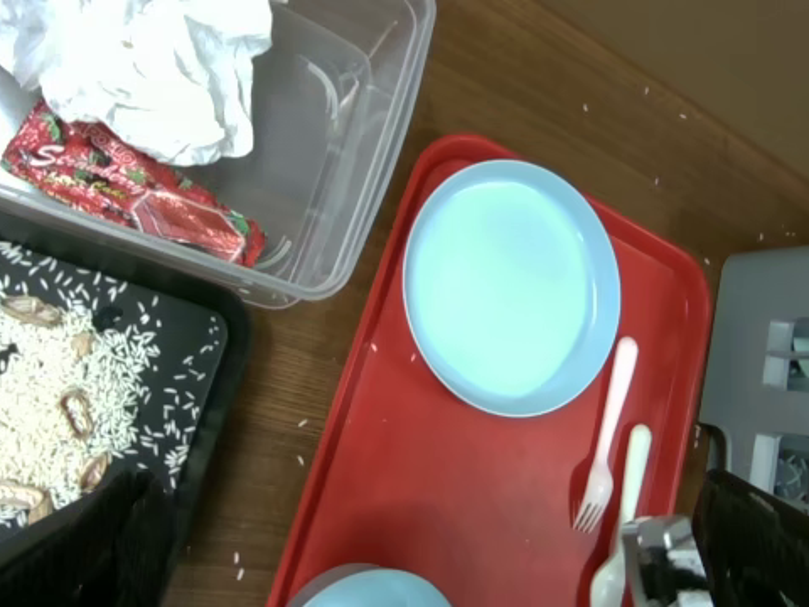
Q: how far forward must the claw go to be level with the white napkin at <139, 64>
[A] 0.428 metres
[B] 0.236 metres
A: [B]
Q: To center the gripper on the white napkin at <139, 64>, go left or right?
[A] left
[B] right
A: [A]
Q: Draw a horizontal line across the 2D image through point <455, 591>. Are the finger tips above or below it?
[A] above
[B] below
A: [A]
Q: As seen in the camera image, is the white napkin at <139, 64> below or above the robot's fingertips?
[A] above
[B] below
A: [A]
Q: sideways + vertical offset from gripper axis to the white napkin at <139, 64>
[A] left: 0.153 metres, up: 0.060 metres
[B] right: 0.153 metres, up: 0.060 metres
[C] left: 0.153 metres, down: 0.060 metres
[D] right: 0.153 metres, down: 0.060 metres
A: [A]
